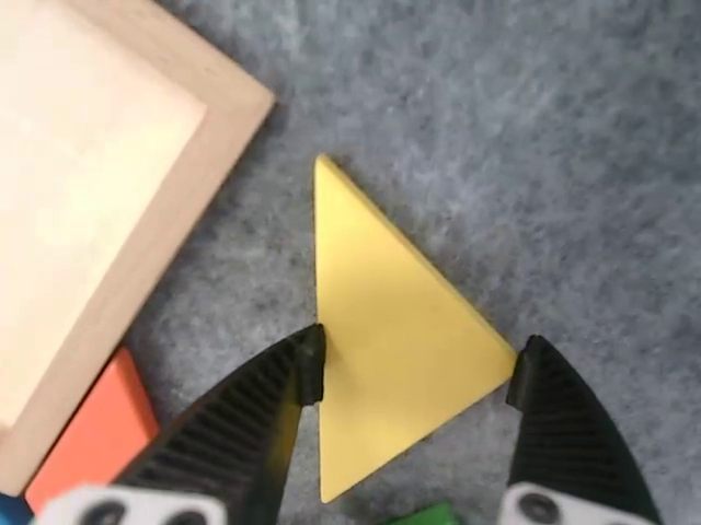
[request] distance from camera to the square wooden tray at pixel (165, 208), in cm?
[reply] About 10.7 cm from the camera.
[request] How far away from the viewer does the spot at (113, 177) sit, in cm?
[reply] 10.7 cm.
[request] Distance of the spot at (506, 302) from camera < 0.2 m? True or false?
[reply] true
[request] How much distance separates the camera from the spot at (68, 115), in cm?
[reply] I'd say 10.3 cm.
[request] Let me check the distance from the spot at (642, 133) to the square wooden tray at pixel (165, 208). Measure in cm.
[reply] approx 10.5 cm
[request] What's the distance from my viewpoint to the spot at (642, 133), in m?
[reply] The depth is 0.109 m.
